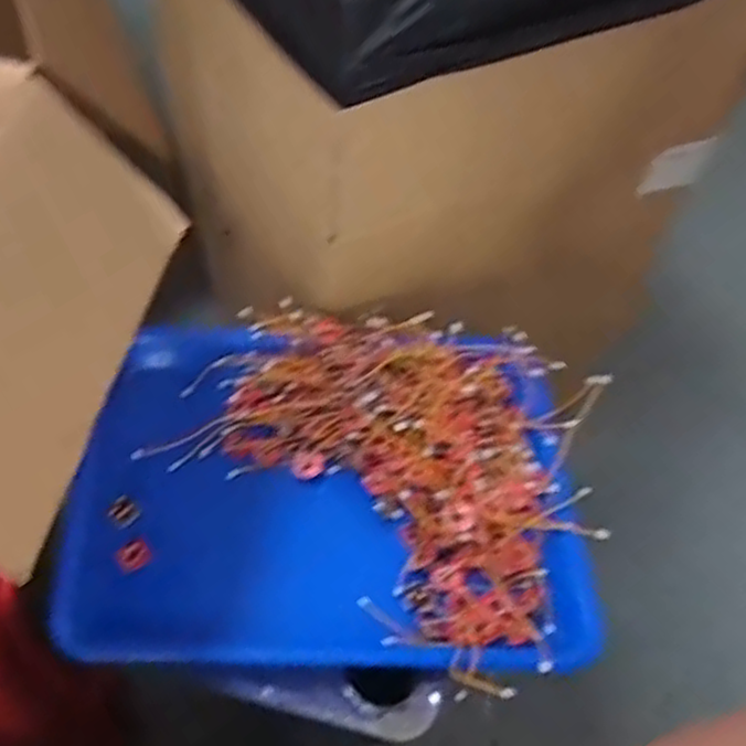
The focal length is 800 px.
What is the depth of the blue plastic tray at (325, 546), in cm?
55.1
